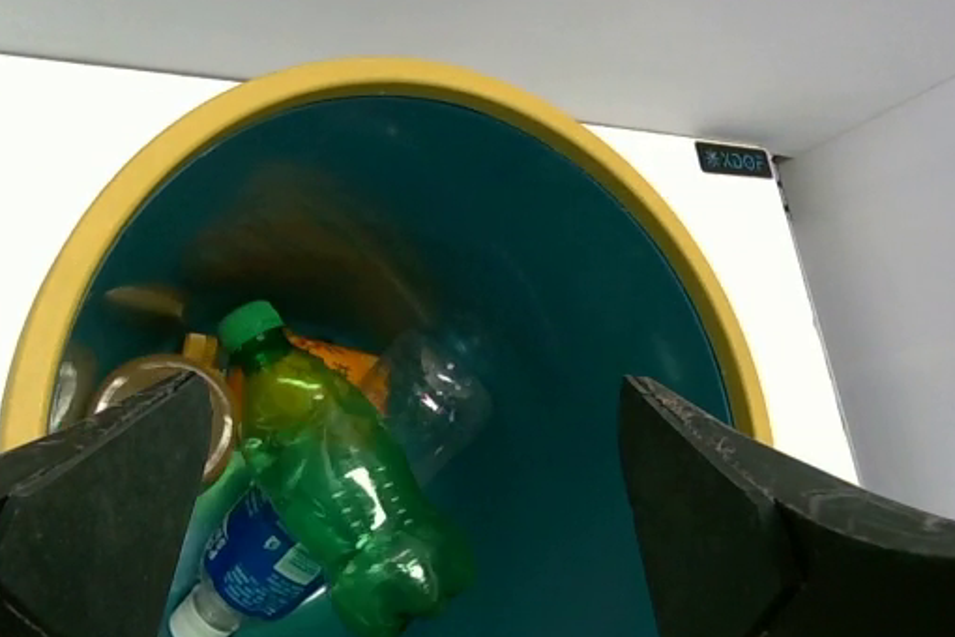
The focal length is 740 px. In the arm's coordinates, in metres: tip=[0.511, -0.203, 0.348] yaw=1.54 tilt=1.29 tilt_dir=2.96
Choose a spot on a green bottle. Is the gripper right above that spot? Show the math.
Green bottle: at (328, 465)
Where the gripper would land: (154, 516)
Error right in the image ≈ 0.047 m
Error up in the image ≈ 0.012 m
Image right, in the arm's axes = (cos(yaw), sin(yaw)) = (cos(1.54), sin(1.54)) = (0.031, 1.000)
Image up, in the arm's axes = (-sin(yaw), cos(yaw)) = (-1.000, 0.031)
Move = error right × image right + error up × image up = 0.047 × (0.031, 1.000) + 0.012 × (-1.000, 0.031) = (-0.011, 0.047) m
Goal = tip + move = (0.511, -0.203) + (-0.011, 0.047) = (0.500, -0.156) m
Distance to move = √((-0.011)² + 0.047²) = 0.048 m
Lined up (within 0.02 m)? 0.048 ≥ 0.02, so no
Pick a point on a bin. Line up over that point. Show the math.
Bin: at (382, 197)
Where the gripper would land: (154, 516)
Error right in the image ≈ 0.043 m
Error up in the image ≈ 0.115 m
Image right, in the arm's axes = (cos(yaw), sin(yaw)) = (cos(1.54), sin(1.54)) = (0.031, 1.000)
Image up, in the arm's axes = (-sin(yaw), cos(yaw)) = (-1.000, 0.031)
Move = error right × image right + error up × image up = 0.043 × (0.031, 1.000) + 0.115 × (-1.000, 0.031) = (-0.114, 0.047) m
Goal = tip + move = (0.511, -0.203) + (-0.114, 0.047) = (0.397, -0.156) m
Distance to move = √((-0.114)² + 0.047²) = 0.123 m
Lined up already (within 0.02 m)? 0.123 ≥ 0.02, so no
